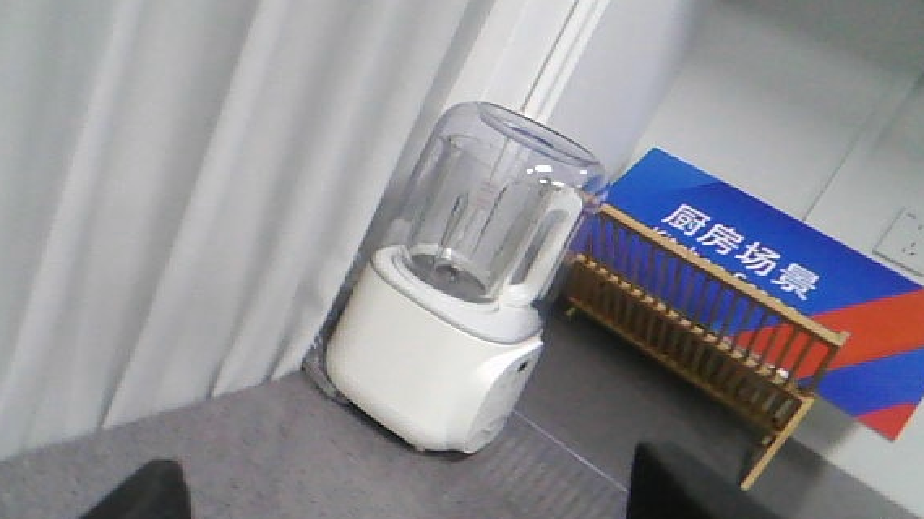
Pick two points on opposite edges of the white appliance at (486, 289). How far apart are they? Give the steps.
True size ≈ 20.2 cm
Opposite edges: (387, 240), (541, 317)
Size in the image = √((541 − 387)² + (317 − 240)²) = 172 px
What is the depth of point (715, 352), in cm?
126.8
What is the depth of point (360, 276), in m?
0.889
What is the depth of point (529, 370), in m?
0.929
